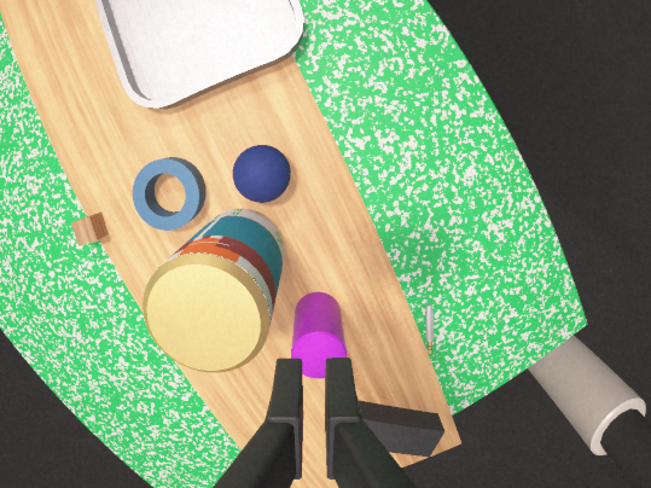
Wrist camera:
**Depth of the block at pixel (404, 428) from the viewer? (in mm) Answer in JSON.**
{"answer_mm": 321}

**Estimate the distance between the camera and the ball at pixel (261, 173). (in mm) Answer in JSON.**
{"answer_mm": 246}

**Relative to the camera, is pixel (397, 163) nearer than the cylinder at pixel (318, 332)? Answer in JSON.**
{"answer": false}

**Estimate the distance between the camera and pixel (545, 440). (in mm) Answer in JSON.**
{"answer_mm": 1566}

**Say the depth of pixel (461, 413). (in mm) Answer in JSON.**
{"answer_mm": 1482}

**I'd like the distance from the camera to the cube at pixel (89, 228). (in mm) Answer in JSON.**
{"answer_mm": 271}

**Find the distance between the plug at pixel (429, 326) and the camera. (in mm) Answer in JSON.**
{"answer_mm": 318}

